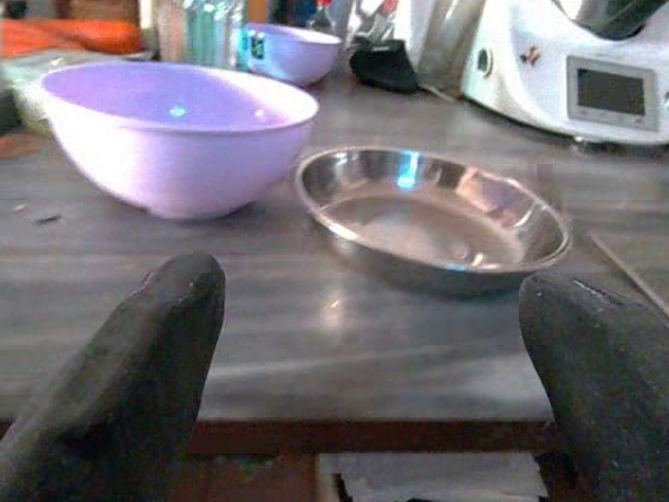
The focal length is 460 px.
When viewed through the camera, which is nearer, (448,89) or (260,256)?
(260,256)

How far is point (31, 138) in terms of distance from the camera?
31.6 centimetres

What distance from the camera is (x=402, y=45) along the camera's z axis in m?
0.650

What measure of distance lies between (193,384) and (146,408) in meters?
0.019

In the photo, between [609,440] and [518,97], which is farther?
[518,97]

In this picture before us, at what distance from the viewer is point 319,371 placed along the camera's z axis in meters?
0.173

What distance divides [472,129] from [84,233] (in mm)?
450

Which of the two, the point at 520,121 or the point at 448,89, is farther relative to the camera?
the point at 448,89

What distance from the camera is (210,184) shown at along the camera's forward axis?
0.210 meters

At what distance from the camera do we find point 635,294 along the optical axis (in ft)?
0.840

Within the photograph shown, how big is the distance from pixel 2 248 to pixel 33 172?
86mm

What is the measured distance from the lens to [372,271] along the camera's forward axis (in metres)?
0.218

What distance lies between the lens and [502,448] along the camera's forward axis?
0.173 m

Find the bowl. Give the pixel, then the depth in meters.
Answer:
(174, 131), 0.187 meters

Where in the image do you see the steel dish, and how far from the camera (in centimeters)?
(434, 215), 29.3 centimeters

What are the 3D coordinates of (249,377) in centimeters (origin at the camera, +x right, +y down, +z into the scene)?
(-3.1, 4.6, 16.6)

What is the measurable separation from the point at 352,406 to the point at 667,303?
0.203 meters

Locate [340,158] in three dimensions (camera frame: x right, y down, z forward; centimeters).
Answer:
(0.4, -5.7, 28.5)

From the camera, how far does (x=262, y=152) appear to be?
8.31 inches
